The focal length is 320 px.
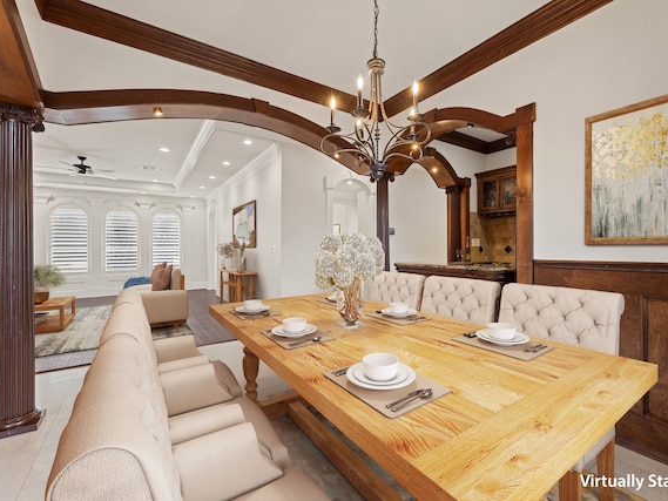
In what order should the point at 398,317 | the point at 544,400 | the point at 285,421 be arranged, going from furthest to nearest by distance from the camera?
the point at 285,421
the point at 398,317
the point at 544,400

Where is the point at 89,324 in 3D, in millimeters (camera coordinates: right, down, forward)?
(-3691, 1124, 5083)

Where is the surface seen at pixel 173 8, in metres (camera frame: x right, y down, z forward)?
(-1.09, -1.65, 2.25)

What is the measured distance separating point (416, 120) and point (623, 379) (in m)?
1.49

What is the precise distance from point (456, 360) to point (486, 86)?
244cm

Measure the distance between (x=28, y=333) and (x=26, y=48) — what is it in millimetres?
1699

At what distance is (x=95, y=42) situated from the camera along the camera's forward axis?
2.38 meters

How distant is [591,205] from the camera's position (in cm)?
200

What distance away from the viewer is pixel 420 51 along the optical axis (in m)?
2.63

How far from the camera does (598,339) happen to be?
1444 mm

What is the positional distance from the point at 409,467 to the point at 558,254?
2129 millimetres

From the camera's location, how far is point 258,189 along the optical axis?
5.56 meters

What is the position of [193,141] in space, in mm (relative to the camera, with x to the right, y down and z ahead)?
(-2145, -1672, 5051)

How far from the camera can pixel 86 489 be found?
0.46 metres

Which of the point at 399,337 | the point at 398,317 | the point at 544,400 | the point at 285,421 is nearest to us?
the point at 544,400

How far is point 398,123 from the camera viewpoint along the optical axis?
3612mm

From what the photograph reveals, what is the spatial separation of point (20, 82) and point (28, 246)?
1.00 meters

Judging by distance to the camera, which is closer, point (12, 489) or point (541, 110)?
point (12, 489)

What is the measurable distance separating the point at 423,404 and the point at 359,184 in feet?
15.7

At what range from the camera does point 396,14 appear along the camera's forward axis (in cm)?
221

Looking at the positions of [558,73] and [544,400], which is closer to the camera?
[544,400]

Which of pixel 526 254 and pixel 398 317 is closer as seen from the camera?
pixel 398 317

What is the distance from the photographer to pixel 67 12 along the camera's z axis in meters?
2.24
